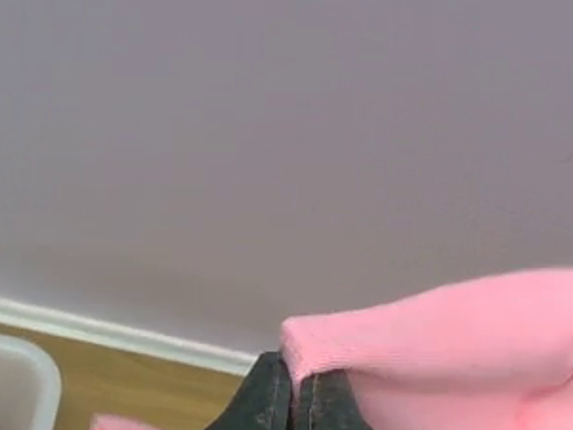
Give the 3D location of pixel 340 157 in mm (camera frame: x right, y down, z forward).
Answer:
(36, -36, 490)

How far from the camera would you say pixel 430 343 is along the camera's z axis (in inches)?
6.07

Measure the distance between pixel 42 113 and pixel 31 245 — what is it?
0.143 metres

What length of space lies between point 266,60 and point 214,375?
0.330 meters

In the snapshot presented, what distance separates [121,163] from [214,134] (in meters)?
0.072

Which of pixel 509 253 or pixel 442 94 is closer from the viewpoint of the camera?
pixel 442 94

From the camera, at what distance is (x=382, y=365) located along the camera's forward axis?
5.93 inches

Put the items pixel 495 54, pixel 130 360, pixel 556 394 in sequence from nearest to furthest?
1. pixel 556 394
2. pixel 495 54
3. pixel 130 360

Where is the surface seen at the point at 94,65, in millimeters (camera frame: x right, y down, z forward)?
(-112, -86, 454)

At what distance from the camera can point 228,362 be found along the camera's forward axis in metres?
0.678

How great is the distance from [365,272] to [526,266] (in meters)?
0.122

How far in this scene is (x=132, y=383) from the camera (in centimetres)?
64.1

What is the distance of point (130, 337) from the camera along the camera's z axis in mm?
665

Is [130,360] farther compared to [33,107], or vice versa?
[130,360]

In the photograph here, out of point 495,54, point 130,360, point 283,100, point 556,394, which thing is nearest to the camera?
point 556,394

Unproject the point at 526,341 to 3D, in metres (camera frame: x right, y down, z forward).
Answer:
(0.052, 0.028, 0.159)

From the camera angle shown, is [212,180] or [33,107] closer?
[33,107]

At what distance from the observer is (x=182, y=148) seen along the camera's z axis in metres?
0.498

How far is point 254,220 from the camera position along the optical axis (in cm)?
54.4

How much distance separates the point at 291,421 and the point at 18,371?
0.457 metres

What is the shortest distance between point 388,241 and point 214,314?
0.578ft

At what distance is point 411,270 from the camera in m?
0.569

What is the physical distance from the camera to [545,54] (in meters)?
0.417
